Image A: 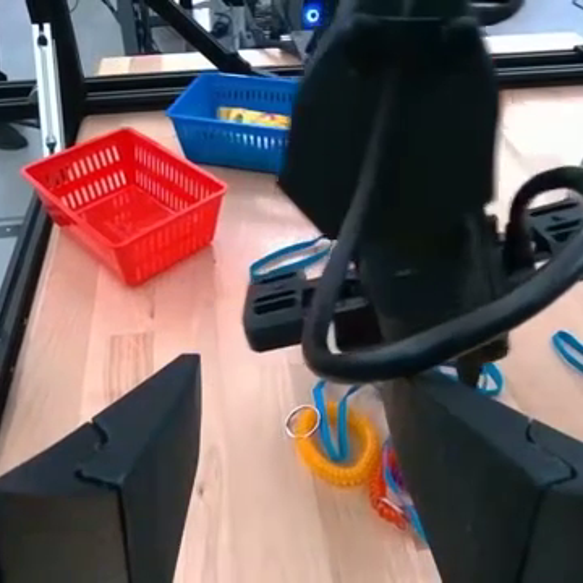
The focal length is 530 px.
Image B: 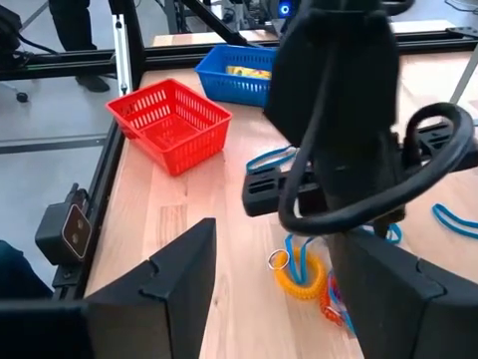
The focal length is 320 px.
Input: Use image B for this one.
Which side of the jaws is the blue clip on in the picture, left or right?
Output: Right.
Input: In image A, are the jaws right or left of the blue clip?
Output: Left.
